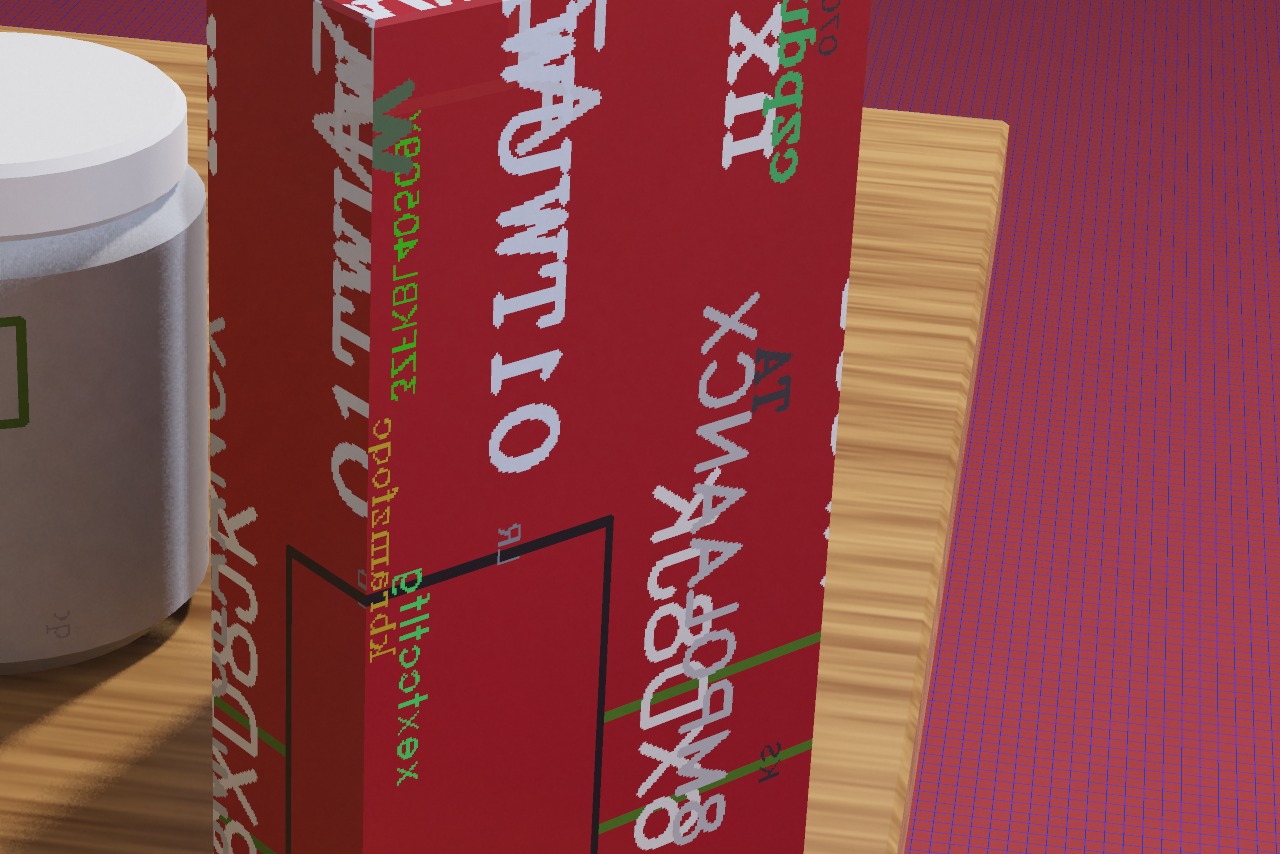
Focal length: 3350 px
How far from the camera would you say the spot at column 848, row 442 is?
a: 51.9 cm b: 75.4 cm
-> b
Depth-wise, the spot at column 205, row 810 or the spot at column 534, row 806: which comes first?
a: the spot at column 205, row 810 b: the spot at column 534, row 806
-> b
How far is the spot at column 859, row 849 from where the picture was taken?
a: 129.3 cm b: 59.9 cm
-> b
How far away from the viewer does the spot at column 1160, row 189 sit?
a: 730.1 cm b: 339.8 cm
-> b
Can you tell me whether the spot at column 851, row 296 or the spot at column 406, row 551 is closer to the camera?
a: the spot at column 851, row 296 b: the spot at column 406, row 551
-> b
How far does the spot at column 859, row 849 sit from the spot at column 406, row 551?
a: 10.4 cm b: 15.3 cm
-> b
